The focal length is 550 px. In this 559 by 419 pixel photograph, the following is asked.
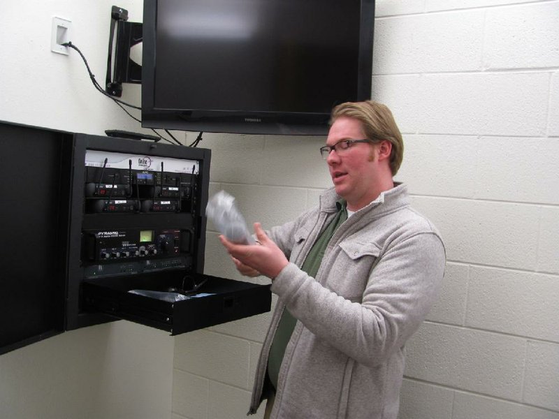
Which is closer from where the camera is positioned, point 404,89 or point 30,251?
point 30,251

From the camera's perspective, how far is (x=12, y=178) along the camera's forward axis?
1.44m

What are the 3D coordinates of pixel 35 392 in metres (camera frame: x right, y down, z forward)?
(-0.88, 0.66, 1.99)

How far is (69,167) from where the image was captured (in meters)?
1.59

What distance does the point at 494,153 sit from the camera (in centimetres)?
181

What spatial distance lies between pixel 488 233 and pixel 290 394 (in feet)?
2.80

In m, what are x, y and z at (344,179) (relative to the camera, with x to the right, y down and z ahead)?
(0.19, -0.08, 1.58)

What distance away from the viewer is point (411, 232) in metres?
1.42

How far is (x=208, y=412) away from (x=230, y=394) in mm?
165

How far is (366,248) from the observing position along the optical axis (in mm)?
1472

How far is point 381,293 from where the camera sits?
4.46 ft

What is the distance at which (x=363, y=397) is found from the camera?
1441mm

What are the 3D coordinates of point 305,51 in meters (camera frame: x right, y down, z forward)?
(0.09, -0.59, 2.05)

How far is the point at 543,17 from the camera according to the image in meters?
1.74

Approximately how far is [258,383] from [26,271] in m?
0.74

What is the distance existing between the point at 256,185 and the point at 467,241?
35.7 inches

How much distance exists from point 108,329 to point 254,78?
3.90 feet

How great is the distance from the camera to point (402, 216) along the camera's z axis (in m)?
1.51

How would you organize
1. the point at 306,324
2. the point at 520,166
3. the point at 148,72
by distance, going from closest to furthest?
the point at 306,324, the point at 520,166, the point at 148,72

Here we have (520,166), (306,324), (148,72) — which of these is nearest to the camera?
(306,324)

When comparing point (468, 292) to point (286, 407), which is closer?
point (286, 407)

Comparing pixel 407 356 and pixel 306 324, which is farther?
pixel 407 356

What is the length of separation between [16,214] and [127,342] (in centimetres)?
108
